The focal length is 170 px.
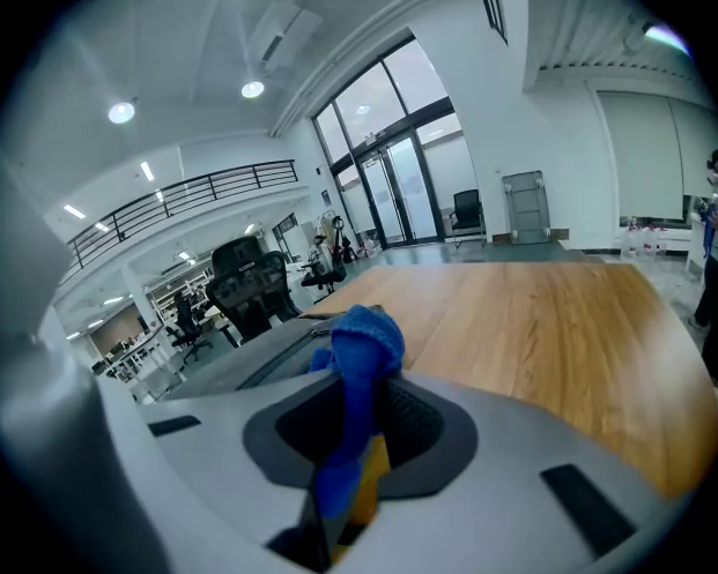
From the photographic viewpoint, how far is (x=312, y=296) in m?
3.117

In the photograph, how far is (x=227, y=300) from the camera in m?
0.870

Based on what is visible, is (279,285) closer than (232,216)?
Yes

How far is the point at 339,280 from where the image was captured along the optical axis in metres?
2.306

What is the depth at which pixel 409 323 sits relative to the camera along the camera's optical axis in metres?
0.384

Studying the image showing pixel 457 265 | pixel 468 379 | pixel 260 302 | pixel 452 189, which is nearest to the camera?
pixel 468 379

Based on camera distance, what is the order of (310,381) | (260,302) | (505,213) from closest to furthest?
(310,381) → (260,302) → (505,213)

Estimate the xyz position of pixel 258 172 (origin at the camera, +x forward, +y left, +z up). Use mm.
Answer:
(4178, 2993, 3378)

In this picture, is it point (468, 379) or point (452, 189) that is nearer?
point (468, 379)

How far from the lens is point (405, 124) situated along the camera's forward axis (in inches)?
106.19

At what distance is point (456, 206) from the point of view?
2851mm

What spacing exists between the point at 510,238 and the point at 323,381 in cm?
356.3

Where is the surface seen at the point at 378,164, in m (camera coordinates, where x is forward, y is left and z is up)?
(3.633, -0.468, 2.932)

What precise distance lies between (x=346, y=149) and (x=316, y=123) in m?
1.568

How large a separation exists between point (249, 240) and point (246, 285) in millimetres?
272

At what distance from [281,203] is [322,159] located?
1844 millimetres

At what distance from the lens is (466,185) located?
2697mm

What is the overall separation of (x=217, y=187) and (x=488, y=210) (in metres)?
6.250

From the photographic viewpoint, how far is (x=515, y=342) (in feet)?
0.768

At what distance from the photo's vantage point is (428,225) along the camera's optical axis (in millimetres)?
3646

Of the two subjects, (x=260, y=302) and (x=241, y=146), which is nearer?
(x=260, y=302)

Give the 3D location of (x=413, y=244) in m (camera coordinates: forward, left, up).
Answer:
(4.096, -1.334, 1.049)

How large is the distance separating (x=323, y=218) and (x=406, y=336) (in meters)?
5.272
